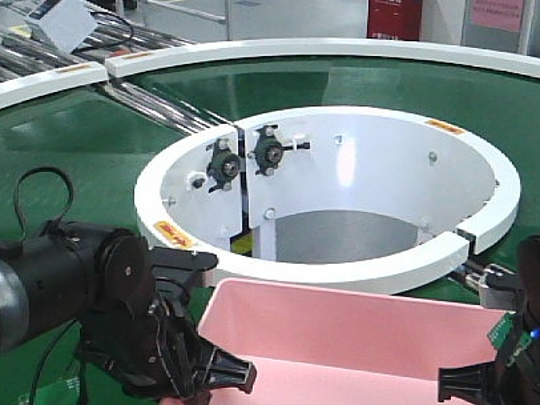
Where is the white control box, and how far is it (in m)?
(57, 16), 1.990 m
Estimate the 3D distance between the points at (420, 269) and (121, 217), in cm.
48.0
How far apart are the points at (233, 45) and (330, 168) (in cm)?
57.1
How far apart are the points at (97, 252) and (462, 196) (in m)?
0.921
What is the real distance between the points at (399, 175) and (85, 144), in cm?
64.3
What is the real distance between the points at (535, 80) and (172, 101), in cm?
90.2
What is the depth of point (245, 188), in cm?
134.5
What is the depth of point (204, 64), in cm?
174.5
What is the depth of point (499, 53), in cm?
172.7
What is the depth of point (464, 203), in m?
1.234
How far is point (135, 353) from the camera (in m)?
0.492
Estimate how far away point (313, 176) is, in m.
1.398
